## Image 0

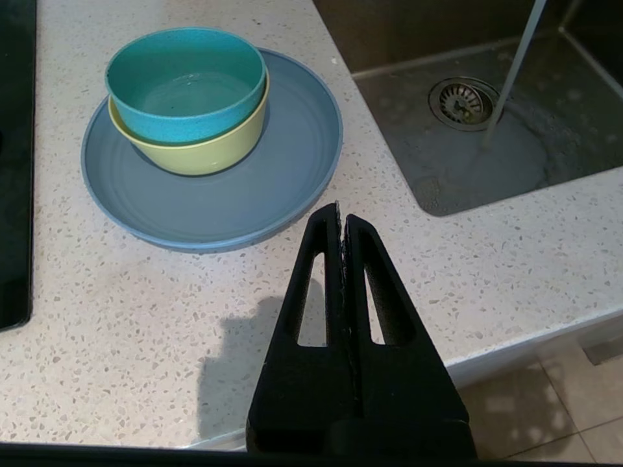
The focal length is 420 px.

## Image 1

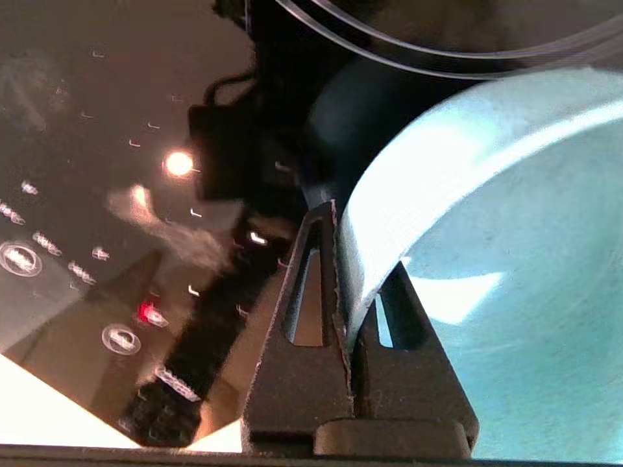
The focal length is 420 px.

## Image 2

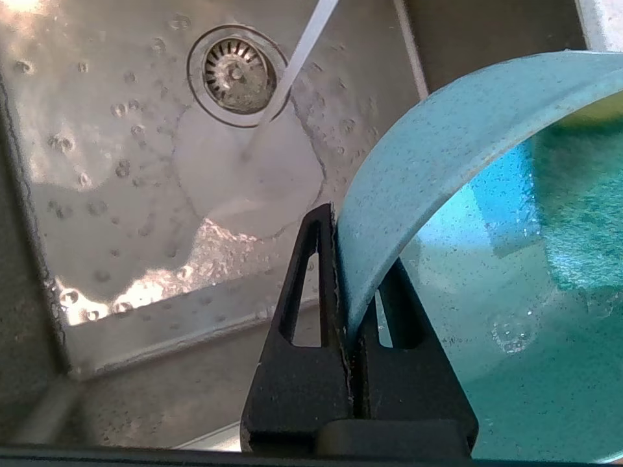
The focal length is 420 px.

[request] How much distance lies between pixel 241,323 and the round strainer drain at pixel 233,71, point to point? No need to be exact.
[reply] Approx. 285 millimetres.
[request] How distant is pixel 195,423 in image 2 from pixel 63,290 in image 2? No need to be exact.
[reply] Approx. 210 millimetres.
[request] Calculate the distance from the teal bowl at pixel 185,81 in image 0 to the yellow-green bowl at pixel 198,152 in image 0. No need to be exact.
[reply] Approx. 93 millimetres.
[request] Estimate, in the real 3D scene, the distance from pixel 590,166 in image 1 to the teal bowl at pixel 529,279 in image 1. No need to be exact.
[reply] Approx. 45 millimetres.
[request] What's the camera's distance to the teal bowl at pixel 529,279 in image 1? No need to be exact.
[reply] Approx. 158 millimetres.
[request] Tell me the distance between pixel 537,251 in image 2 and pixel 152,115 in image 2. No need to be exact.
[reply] Approx. 396 millimetres.
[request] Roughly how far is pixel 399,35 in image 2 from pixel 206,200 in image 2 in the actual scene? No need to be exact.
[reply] Approx. 342 millimetres.
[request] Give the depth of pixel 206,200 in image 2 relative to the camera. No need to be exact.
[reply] Approx. 458 millimetres.
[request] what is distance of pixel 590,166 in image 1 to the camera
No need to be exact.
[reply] Approx. 135 millimetres.
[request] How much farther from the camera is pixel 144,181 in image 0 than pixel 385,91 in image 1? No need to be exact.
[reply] 190 millimetres.
